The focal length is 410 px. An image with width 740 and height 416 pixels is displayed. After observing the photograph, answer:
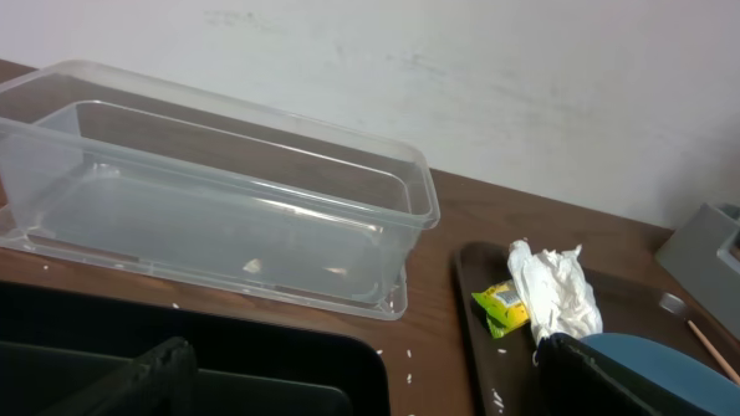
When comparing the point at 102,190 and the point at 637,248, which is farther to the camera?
the point at 637,248

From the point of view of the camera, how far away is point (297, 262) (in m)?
0.307

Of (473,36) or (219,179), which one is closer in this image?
(219,179)

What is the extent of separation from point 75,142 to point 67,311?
0.101 meters

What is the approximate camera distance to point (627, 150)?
62.5 centimetres

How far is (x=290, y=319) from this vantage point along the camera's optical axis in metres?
0.303

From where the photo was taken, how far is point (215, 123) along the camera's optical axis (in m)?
0.373

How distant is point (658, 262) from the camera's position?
57.2 centimetres

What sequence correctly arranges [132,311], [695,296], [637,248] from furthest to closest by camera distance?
[637,248]
[695,296]
[132,311]

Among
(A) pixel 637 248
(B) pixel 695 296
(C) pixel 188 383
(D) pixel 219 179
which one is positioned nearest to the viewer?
(C) pixel 188 383

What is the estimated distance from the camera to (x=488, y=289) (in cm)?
36.4

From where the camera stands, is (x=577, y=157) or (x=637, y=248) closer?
(x=637, y=248)

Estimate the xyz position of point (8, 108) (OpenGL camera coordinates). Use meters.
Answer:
(-0.244, 0.067, -0.267)

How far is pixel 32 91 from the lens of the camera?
292mm

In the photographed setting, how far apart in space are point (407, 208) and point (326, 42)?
0.306 metres

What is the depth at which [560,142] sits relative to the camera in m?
0.617

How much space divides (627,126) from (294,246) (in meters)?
0.558

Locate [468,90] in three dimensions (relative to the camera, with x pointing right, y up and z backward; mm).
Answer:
(139, 167, -575)

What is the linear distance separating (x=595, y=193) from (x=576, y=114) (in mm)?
145

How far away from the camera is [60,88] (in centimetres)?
32.5

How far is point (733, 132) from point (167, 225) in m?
0.777

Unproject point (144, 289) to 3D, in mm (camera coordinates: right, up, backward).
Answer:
(-165, -60, -291)

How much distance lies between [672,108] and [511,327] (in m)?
0.479
